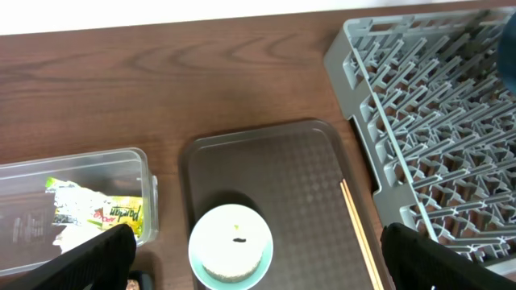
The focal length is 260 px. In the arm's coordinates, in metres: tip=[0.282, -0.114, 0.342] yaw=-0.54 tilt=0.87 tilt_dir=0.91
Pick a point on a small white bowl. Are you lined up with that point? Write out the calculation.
Small white bowl: at (226, 214)
Going straight down, the gripper lands at: (230, 251)
Gap right in the picture ≈ -0.008 m
Gap up in the picture ≈ 0.054 m
Picture right, in the arm's axes = (cos(yaw), sin(yaw)) = (cos(-0.54), sin(-0.54)) = (0.858, -0.514)
Picture up, in the arm's axes = (-sin(yaw), cos(yaw)) = (0.514, 0.858)
Move = gap right · picture right + gap up · picture up = -0.008 · (0.858, -0.514) + 0.054 · (0.514, 0.858) = (0.021, 0.050) m
Target = tip + move = (0.282, -0.114) + (0.021, 0.050) = (0.303, -0.064) m
Length of the move = √(0.021² + 0.050²) = 0.054 m
Lined up (within 0.02 m)? 0.054 ≥ 0.02, so no
